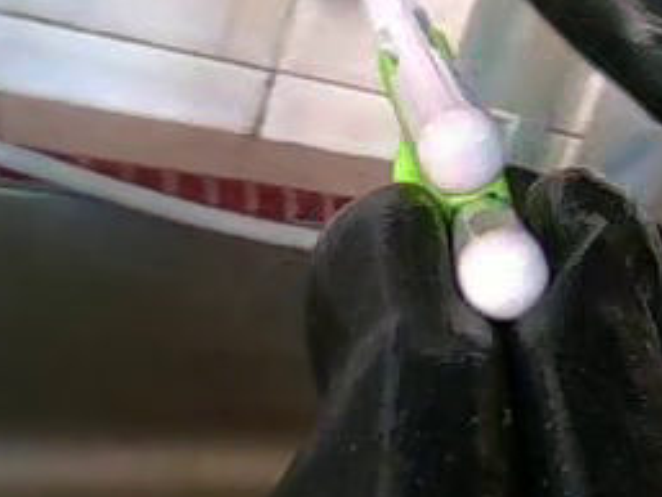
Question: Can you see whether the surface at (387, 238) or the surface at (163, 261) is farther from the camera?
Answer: surface at (163, 261)

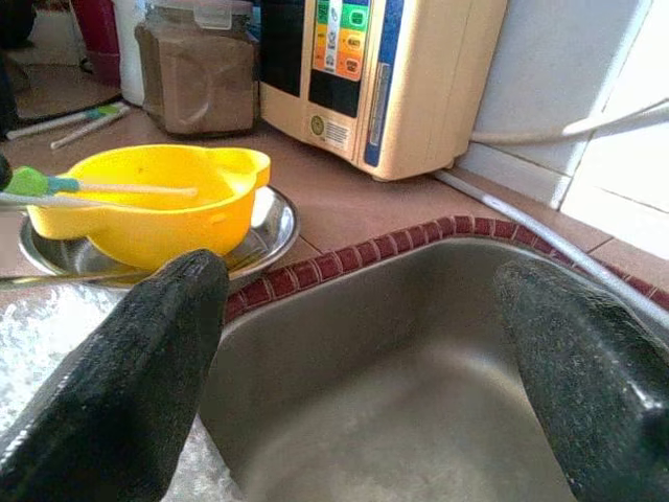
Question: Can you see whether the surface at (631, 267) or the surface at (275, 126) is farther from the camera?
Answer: surface at (275, 126)

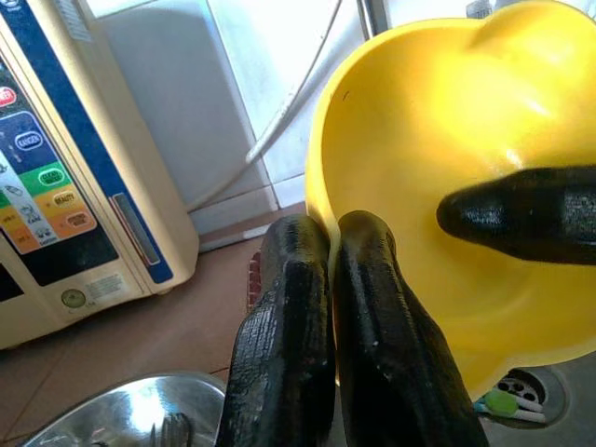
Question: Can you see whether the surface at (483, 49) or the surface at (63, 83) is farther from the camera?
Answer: surface at (63, 83)

